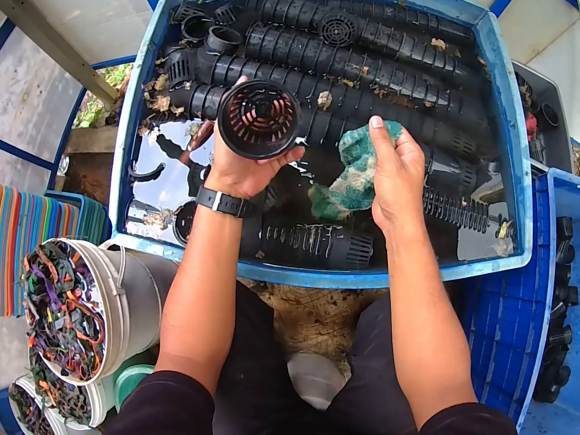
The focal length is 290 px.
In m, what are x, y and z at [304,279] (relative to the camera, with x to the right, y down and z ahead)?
(0.021, 0.093, 0.423)

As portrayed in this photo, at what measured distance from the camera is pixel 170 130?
48.8 centimetres

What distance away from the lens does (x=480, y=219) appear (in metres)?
0.423

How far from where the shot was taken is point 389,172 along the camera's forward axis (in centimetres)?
28.6

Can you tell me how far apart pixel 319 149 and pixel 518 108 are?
1.380ft

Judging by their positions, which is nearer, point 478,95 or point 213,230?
point 213,230

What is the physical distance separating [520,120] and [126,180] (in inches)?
30.06

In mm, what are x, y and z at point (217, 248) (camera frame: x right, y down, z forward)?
(-83, 35, 319)

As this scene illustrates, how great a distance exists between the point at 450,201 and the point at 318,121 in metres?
0.263

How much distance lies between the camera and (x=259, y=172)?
33.9cm

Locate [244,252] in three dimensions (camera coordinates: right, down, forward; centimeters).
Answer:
(-7.4, 5.6, 45.2)

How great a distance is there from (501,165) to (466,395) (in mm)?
439

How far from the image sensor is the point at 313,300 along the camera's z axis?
846 millimetres

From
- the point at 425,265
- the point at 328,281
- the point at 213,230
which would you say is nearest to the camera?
the point at 425,265

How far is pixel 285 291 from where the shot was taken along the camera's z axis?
861mm

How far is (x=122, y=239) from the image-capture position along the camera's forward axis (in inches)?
17.58

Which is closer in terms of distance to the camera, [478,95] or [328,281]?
[328,281]

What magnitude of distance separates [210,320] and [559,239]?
113.0 cm

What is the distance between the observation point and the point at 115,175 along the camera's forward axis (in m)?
0.454

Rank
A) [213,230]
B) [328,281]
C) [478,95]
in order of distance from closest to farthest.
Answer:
[213,230] → [328,281] → [478,95]

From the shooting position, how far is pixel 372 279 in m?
0.412

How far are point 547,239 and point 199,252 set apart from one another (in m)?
0.633

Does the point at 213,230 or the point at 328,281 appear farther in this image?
the point at 328,281
